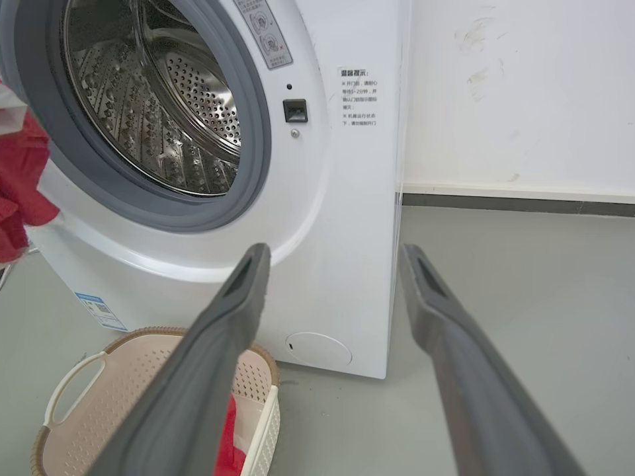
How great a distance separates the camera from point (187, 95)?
764 mm

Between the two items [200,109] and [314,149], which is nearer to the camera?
[314,149]

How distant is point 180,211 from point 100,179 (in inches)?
5.03

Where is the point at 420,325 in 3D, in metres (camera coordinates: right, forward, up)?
(0.028, 0.088, -0.024)

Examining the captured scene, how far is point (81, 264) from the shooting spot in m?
0.565

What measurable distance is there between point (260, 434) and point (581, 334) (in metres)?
0.620

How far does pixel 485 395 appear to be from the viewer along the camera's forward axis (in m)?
0.062

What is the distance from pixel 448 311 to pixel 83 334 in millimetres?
901

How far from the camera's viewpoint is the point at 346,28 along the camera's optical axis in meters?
0.246

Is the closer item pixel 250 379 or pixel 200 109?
pixel 250 379

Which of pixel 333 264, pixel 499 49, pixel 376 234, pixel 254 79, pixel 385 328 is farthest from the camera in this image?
pixel 499 49

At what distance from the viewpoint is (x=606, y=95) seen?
0.686m

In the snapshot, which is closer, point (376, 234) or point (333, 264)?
point (376, 234)

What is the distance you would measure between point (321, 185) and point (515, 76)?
0.667 metres

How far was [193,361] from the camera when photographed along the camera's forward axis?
0.070 metres

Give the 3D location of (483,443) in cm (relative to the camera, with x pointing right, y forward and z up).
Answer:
(3.0, 5.6, -3.7)

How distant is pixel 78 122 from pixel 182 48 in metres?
0.324

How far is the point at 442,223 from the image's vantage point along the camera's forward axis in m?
0.925

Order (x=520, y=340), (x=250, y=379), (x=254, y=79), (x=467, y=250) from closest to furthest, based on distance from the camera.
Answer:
(x=254, y=79), (x=250, y=379), (x=520, y=340), (x=467, y=250)

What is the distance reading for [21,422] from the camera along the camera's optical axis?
0.598m

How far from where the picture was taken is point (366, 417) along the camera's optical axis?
542 millimetres

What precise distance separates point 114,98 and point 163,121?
110 millimetres

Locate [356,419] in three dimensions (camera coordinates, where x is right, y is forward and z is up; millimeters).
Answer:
(65, 542, -306)
